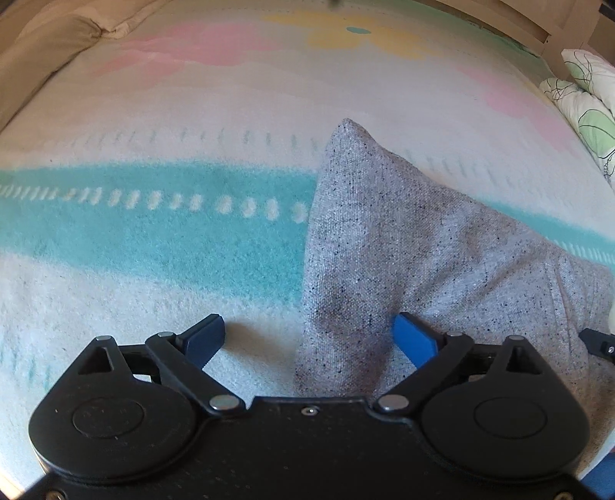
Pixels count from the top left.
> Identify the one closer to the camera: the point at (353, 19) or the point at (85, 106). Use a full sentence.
Looking at the point at (353, 19) and the point at (85, 106), what sits nearer the lens is the point at (85, 106).
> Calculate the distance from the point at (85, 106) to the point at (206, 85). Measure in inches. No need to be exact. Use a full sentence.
A straight line from the point at (85, 106) to the point at (206, 85) would be 6 inches long.
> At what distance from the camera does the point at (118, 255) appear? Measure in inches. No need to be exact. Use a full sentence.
The camera is separated from the point at (118, 255) by 6 inches.
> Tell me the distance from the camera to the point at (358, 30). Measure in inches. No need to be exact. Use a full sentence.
Relative to the camera, the point at (358, 30) sits at a depth of 16 inches.
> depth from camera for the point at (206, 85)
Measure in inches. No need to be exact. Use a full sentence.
The point at (206, 85) lies at roughly 10 inches from the camera.
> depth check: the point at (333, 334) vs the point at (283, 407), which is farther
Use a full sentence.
From the camera's viewpoint, the farther of the point at (333, 334) and the point at (283, 407) is the point at (333, 334).
